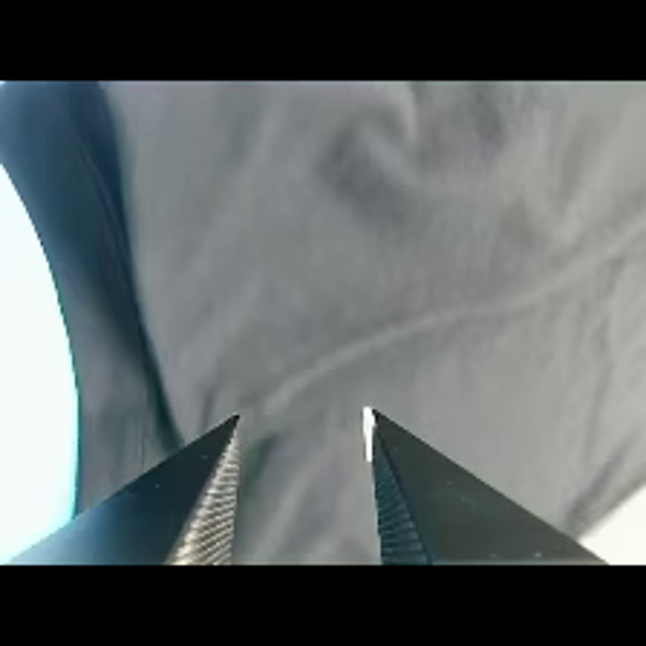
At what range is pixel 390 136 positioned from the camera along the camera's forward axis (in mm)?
280

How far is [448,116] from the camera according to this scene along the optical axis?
29.8 cm

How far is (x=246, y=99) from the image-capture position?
9.09 inches

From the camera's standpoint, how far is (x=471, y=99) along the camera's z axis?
0.304 metres

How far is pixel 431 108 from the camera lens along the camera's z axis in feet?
0.950

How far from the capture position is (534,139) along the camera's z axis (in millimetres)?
344

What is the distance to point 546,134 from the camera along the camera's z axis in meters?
0.350
